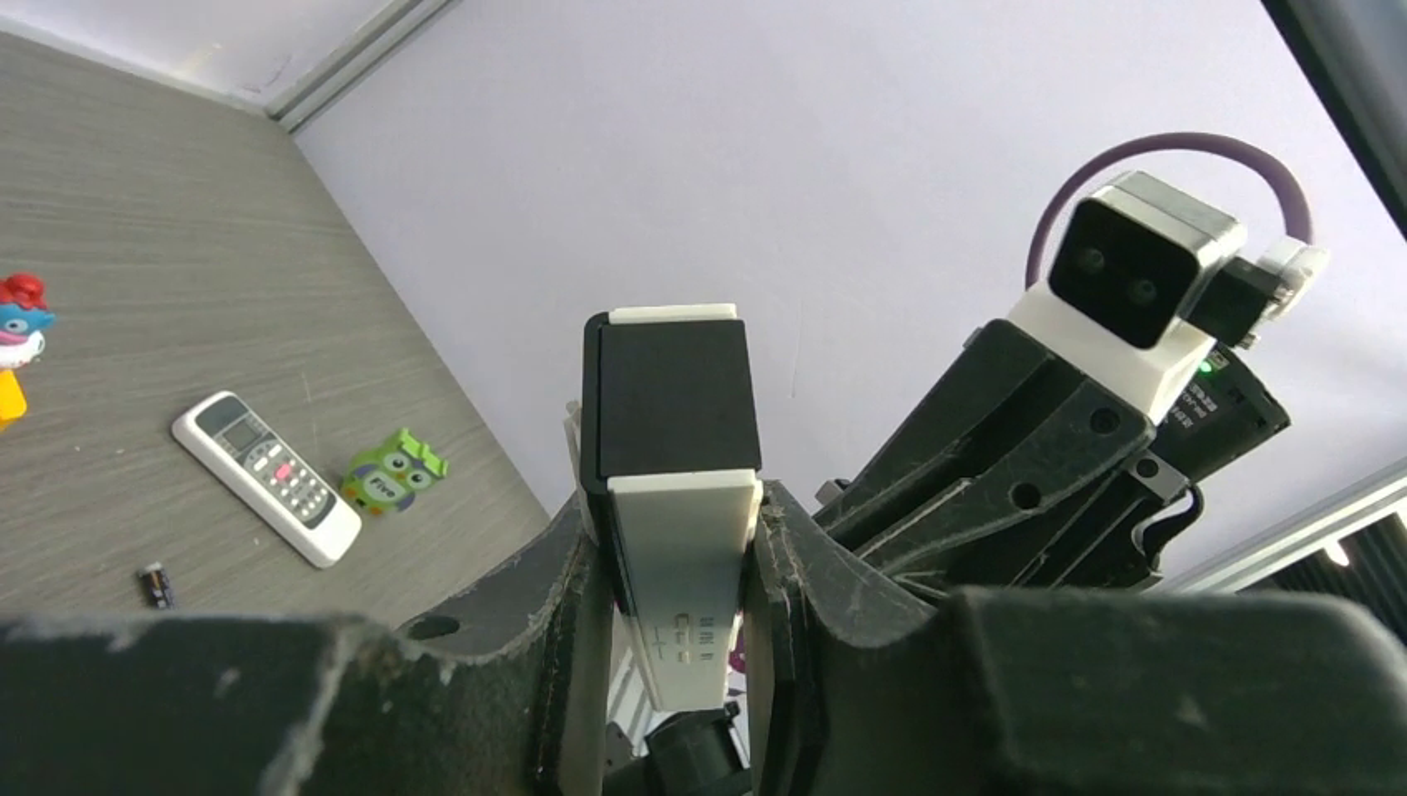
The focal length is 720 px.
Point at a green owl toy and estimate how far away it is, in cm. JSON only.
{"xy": [394, 471], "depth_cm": 54.6}
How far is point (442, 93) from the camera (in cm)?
81.6
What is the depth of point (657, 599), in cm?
11.8
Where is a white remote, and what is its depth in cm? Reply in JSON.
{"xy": [221, 431], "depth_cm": 46.0}
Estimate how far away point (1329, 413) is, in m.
0.77
